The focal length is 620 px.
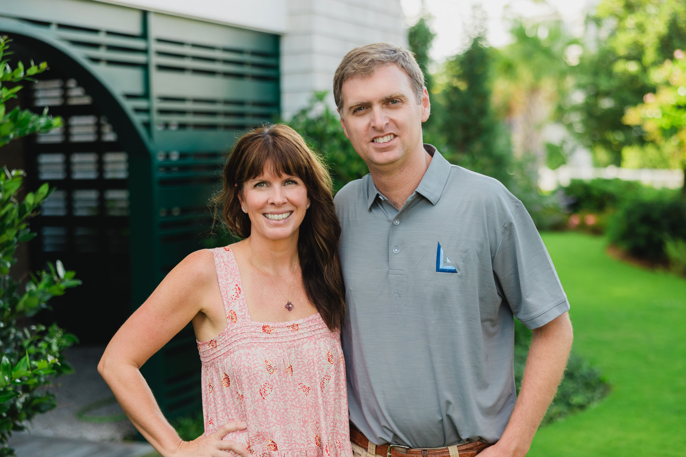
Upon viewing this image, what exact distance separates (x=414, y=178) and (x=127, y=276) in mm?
5941

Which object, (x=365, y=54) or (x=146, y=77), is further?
(x=146, y=77)

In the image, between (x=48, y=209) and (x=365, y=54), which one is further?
(x=48, y=209)

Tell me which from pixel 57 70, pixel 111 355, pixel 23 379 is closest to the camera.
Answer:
pixel 111 355

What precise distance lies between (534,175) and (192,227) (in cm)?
1869

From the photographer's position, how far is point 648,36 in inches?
540

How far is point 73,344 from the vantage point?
7980mm

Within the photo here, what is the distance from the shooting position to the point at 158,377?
525cm

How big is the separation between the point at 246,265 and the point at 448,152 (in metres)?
4.31

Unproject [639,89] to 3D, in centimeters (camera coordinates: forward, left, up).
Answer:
(1445, -693, 325)

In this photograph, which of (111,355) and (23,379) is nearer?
(111,355)

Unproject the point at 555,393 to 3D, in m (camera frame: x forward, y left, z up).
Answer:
(2.35, -0.81, -0.63)

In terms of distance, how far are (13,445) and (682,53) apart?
342 inches

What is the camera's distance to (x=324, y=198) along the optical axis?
8.50ft

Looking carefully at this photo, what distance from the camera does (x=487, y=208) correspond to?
226cm

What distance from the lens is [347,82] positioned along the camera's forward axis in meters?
2.38

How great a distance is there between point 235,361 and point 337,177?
316cm

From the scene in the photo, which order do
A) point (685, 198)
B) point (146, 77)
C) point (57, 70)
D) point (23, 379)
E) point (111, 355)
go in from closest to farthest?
point (111, 355)
point (23, 379)
point (146, 77)
point (57, 70)
point (685, 198)

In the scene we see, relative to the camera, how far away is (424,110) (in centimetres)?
257

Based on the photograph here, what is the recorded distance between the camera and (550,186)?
30.8 meters

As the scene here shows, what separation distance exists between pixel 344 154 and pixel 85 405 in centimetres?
357

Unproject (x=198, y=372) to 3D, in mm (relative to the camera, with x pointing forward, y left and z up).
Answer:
(5715, 1337, -1332)

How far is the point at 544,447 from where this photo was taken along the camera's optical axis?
5.62 metres
